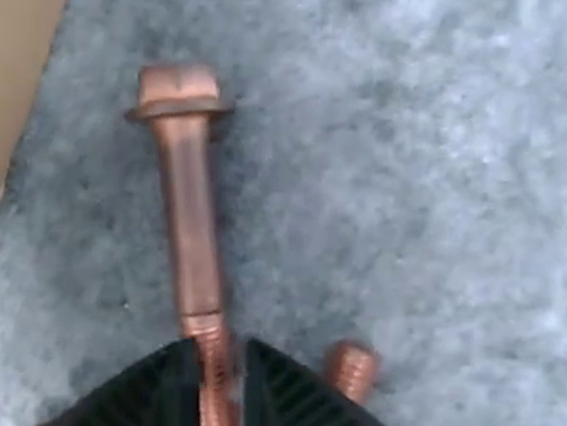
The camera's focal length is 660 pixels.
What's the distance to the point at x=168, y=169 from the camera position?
12.2 cm
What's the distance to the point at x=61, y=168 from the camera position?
13.7 cm
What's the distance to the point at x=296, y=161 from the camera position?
13.0 cm
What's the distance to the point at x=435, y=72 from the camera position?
12.6 cm
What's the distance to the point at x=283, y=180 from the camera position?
13.0 cm
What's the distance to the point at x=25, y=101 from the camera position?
13.0 cm
